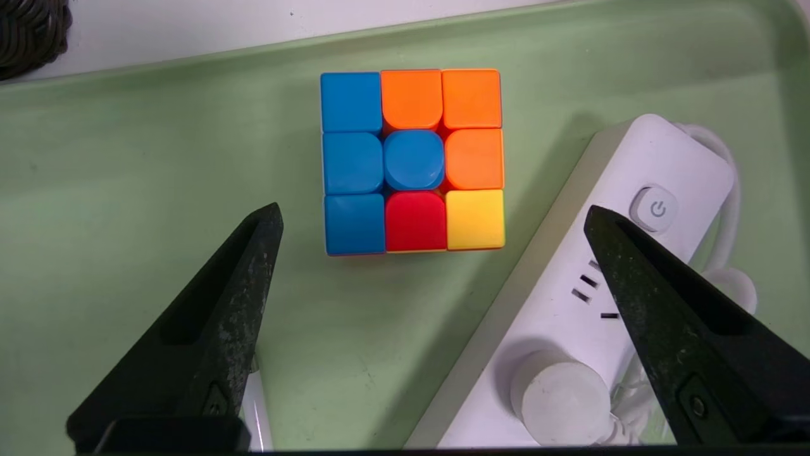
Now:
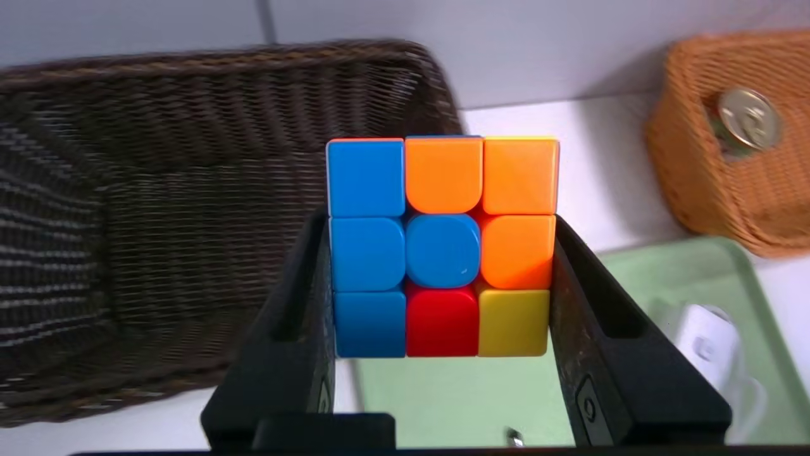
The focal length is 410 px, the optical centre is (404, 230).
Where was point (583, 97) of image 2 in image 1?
out of view
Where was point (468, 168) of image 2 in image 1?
moved
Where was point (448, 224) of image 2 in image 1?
moved
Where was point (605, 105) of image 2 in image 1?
out of view
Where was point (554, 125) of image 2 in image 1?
out of view
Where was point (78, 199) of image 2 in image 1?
out of view
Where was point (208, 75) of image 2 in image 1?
out of view
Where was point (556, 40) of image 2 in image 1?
out of view
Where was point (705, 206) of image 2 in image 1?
out of view
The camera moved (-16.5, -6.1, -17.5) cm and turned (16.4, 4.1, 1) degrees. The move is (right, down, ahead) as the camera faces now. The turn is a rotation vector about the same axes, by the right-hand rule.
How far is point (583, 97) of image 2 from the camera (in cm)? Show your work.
Same point in image 1: out of view, so can't triangulate
Depth by eye ≈ 43.1 cm
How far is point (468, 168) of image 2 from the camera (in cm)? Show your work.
Same point in image 1: it moved, so can't triangulate
Depth by eye ≈ 10.6 cm
